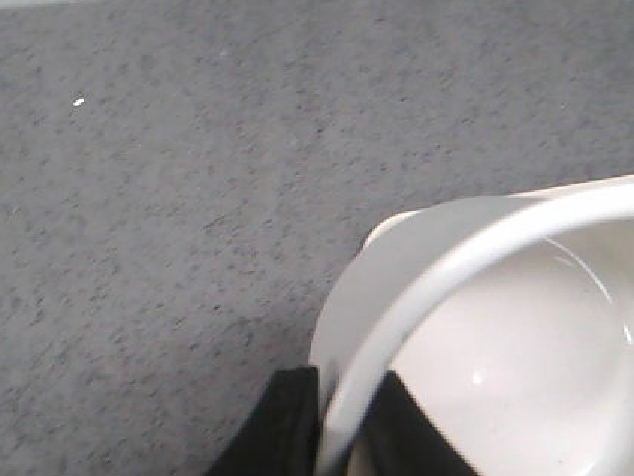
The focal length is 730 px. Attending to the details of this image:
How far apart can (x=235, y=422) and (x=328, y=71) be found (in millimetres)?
244

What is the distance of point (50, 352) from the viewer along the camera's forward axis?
392 millimetres

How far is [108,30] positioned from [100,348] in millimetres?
225

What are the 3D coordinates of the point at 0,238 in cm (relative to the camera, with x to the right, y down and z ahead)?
(-17.9, 0.1, 42.2)

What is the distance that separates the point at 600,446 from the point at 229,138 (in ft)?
1.089

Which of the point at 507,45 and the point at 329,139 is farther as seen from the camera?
the point at 507,45

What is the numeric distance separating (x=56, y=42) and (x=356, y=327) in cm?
44.5

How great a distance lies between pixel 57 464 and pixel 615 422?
0.924 feet

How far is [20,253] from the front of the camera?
1.371 feet

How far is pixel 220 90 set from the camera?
0.483m

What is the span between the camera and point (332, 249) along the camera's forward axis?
434mm

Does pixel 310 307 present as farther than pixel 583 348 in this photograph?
Yes

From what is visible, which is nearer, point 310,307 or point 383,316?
point 383,316

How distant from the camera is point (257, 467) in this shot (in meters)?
0.086

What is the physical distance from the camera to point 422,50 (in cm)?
51.3

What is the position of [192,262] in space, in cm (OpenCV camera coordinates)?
(-7.2, 1.4, 42.3)

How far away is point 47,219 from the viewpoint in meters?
0.429

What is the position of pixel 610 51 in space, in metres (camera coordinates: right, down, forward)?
(0.210, -0.133, 0.525)

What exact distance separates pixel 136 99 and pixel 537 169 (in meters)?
0.261

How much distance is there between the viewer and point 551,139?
48.3 cm

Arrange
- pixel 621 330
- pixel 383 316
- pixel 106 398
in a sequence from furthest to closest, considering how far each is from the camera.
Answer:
pixel 106 398 → pixel 621 330 → pixel 383 316

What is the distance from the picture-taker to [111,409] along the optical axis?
38.0 centimetres

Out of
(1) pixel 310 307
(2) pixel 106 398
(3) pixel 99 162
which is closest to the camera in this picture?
(2) pixel 106 398
